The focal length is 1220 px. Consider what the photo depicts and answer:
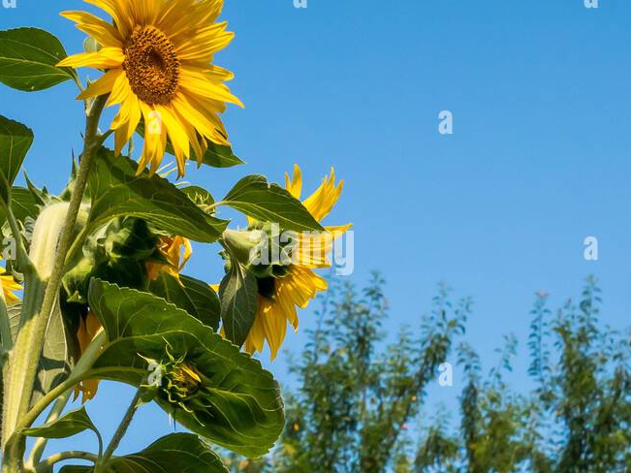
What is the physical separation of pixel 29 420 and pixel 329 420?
1366 cm

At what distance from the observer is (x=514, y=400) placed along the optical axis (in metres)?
15.9

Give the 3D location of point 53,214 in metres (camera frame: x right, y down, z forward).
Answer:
(-0.39, -0.03, 1.82)

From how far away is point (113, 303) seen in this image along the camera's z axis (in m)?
1.59

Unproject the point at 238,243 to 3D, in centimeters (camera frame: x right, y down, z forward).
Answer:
(-12, 1, 198)

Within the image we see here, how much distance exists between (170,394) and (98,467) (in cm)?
16

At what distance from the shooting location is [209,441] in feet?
5.76

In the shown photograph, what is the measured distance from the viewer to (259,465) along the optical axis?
1367 centimetres

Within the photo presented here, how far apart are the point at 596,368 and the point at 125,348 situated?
51.0 ft

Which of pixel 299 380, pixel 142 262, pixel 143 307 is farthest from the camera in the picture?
pixel 299 380

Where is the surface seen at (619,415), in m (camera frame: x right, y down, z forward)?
(4.12, 2.42, 16.41)

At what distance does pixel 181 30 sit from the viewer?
1.83 m

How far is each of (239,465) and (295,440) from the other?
3.58 feet

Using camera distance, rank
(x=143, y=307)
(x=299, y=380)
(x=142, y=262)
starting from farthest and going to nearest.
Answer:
(x=299, y=380), (x=142, y=262), (x=143, y=307)

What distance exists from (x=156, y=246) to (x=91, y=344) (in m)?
0.24

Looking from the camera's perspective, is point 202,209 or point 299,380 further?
point 299,380

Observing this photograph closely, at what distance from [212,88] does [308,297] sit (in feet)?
1.41

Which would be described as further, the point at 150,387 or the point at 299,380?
the point at 299,380

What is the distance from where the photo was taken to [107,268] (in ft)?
6.08

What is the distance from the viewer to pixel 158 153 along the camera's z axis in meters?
1.75

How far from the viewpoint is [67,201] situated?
193 centimetres

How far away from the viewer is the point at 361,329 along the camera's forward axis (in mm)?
15937

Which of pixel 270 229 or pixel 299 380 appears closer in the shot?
pixel 270 229
